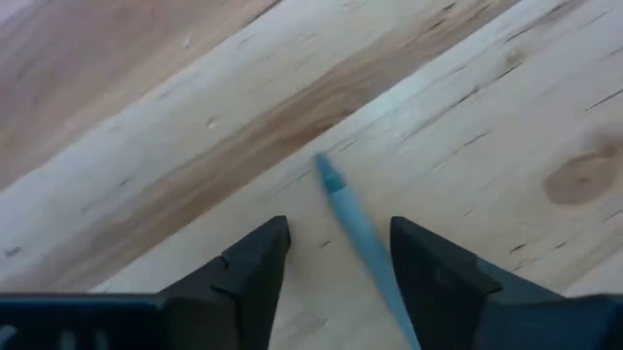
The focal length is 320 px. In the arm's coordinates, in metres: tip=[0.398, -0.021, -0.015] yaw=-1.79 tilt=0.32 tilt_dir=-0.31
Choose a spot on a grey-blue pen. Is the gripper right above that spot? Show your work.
Grey-blue pen: at (352, 226)
Spot straight below the gripper: (343, 232)
Gap right in the picture ≈ 0.003 m
Gap up in the picture ≈ 0.003 m
Picture right, in the arm's axes = (cos(yaw), sin(yaw)) = (cos(-1.79), sin(-1.79)) = (-0.217, -0.976)
Picture up, in the arm's axes = (-sin(yaw), cos(yaw)) = (0.976, -0.217)
Move = gap right × picture right + gap up × picture up = 0.003 × (-0.217, -0.976) + 0.003 × (0.976, -0.217) = (0.002, -0.004) m
Target = tip + move = (0.398, -0.021) + (0.002, -0.004) = (0.400, -0.025) m
Length of the move = √(0.002² + (-0.004)²) = 0.004 m
Lined up (within 0.02 m)? 0.004 < 0.02, so yes
